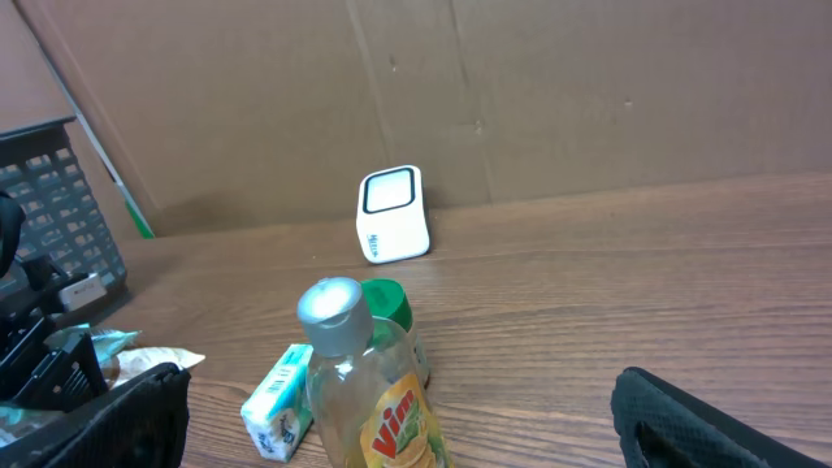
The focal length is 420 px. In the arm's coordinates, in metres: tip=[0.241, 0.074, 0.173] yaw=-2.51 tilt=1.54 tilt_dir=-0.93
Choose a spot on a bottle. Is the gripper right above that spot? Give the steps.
Bottle: pixel (377, 424)
Going straight down, the gripper lands: below the image
Error right in the image ≈ -0.040 m
Error up in the image ≈ 0.067 m
Image right, in the arm's axes = (cos(yaw), sin(yaw)) = (cos(-2.51), sin(-2.51)) = (-0.807, -0.590)
Image up, in the arm's axes = (-sin(yaw), cos(yaw)) = (0.590, -0.807)
Move = error right × image right + error up × image up = -0.040 × (-0.807, -0.590) + 0.067 × (0.590, -0.807) = (0.072, -0.030) m
New position = tip + move = (0.241, 0.074) + (0.072, -0.030) = (0.313, 0.044) m
Distance to move = √(0.072² + (-0.030)²) = 0.078 m
Lined up (within 0.02 m)? 0.078 ≥ 0.02, so no
